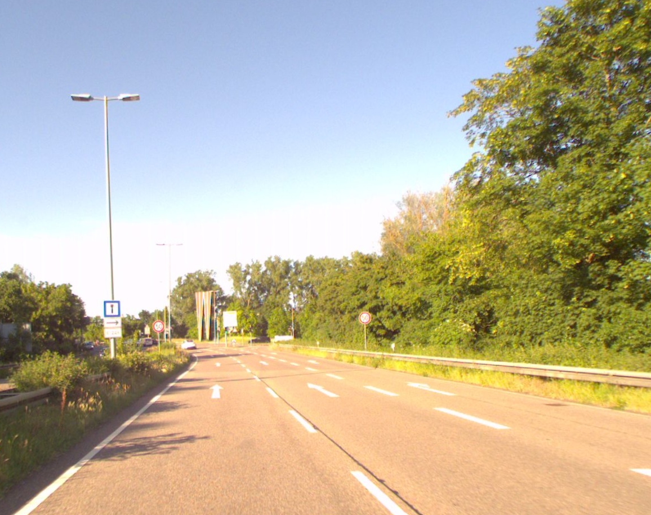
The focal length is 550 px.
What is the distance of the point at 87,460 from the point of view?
6.45m

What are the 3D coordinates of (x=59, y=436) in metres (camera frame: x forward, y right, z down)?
(7.37, -4.00, 2.63)

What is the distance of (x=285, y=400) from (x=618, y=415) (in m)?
7.09

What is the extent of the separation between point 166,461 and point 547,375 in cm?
1261

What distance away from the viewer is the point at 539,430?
980cm

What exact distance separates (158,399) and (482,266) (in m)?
23.0

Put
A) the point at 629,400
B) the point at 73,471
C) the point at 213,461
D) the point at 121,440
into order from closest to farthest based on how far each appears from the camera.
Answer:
the point at 73,471, the point at 213,461, the point at 121,440, the point at 629,400

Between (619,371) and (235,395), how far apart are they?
360 inches

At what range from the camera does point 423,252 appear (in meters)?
35.0

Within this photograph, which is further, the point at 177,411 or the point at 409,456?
the point at 177,411

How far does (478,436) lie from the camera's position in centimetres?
903

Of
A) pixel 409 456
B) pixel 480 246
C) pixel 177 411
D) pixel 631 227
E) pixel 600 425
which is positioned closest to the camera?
pixel 409 456

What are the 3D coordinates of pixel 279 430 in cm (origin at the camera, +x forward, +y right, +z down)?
(925, -82, 295)

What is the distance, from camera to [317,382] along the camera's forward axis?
66.9 feet

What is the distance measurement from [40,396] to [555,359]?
14032 mm

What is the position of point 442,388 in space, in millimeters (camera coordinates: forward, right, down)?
(17981, 3539, 4120)

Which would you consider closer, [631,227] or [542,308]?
[631,227]

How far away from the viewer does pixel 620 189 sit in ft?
61.2

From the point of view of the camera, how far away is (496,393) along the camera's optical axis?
53.6ft

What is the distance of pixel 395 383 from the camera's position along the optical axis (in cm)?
1969

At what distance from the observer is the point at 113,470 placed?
5.98 m

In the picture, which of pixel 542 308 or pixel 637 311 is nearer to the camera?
pixel 637 311

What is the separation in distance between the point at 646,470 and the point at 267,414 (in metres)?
6.60
